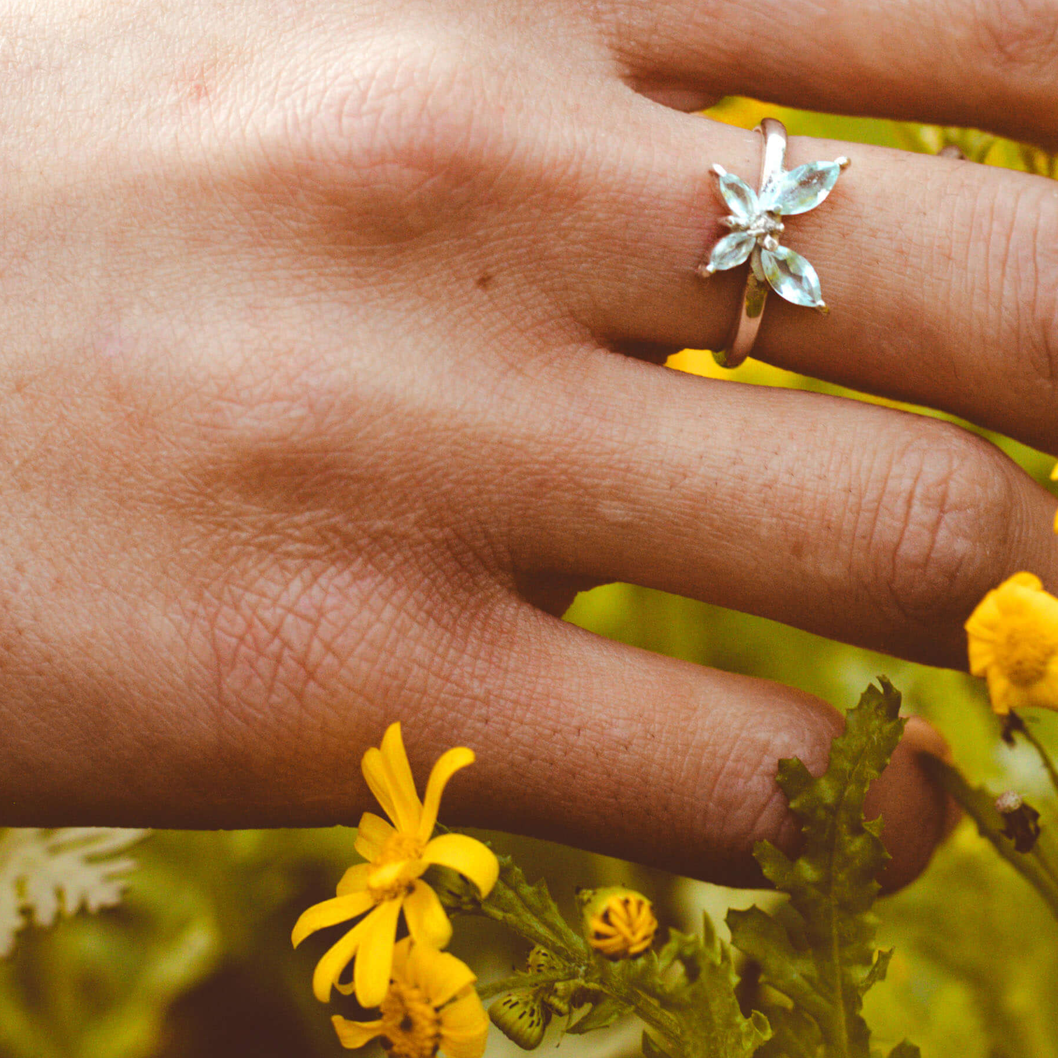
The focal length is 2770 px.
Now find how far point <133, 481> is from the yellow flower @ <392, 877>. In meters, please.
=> Around 0.042 m
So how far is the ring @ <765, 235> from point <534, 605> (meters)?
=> Around 0.039 m
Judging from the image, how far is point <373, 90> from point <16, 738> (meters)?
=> Around 0.063 m
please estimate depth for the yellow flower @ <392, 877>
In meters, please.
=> Around 0.224 m
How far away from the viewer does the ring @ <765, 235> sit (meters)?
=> Around 0.242 m
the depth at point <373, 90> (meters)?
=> Around 0.243 m
